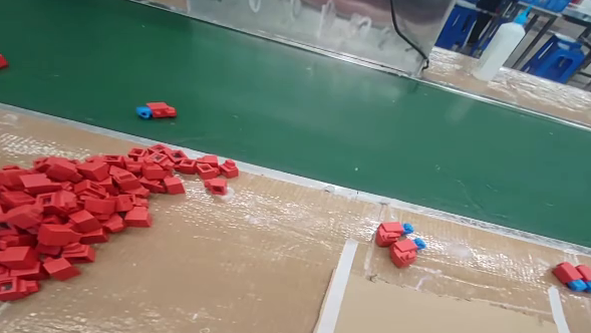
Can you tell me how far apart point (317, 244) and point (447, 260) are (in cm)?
16.9

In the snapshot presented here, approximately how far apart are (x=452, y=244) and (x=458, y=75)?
0.827 meters

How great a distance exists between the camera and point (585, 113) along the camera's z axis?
3.128ft

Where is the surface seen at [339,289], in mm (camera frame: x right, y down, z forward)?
(44, 164, 299)

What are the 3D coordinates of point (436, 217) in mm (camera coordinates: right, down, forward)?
(200, 91, 432)

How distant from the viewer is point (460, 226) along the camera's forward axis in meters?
0.419

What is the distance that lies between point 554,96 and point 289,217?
1.084m

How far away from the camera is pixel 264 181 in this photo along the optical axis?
0.456 meters

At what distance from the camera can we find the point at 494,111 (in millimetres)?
834

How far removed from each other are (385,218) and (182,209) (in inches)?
9.87

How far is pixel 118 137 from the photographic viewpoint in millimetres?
493

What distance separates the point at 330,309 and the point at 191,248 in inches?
6.62

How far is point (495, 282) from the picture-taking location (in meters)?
0.330

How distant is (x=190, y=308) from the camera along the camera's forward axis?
272 millimetres

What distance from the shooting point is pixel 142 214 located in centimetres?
35.9

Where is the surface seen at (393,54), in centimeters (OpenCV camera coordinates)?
(25.0, -34.5, 93.4)

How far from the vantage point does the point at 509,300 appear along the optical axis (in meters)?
0.308
